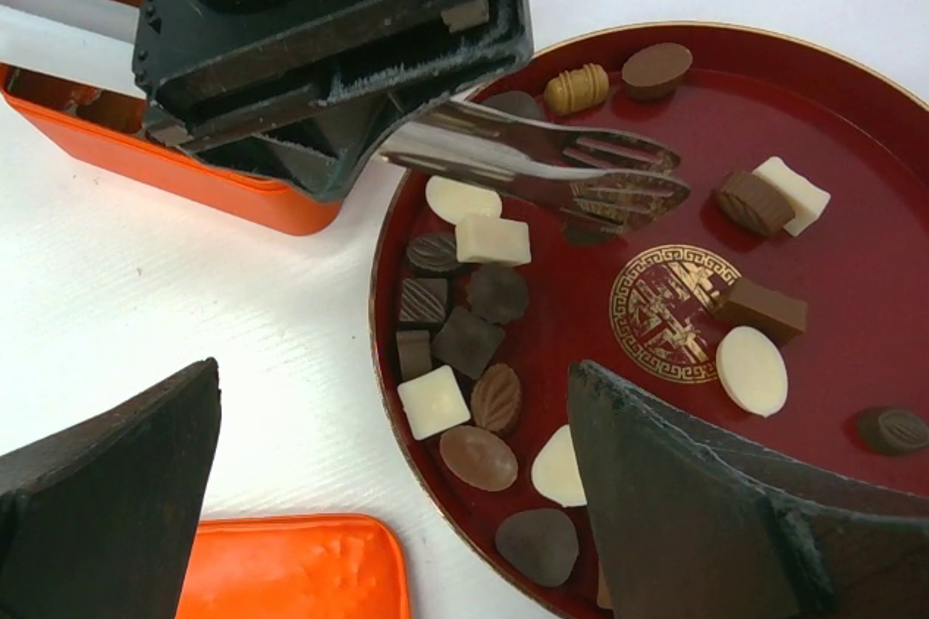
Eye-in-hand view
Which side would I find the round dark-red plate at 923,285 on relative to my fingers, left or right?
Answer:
Right
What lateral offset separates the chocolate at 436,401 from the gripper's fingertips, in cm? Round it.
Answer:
Right 2 centimetres
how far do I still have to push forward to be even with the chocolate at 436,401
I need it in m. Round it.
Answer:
Roughly 0.07 metres
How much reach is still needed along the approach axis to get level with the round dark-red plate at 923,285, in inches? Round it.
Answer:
Roughly 5 inches
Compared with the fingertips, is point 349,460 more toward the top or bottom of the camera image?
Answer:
Bottom
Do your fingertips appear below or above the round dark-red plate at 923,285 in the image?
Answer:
Below
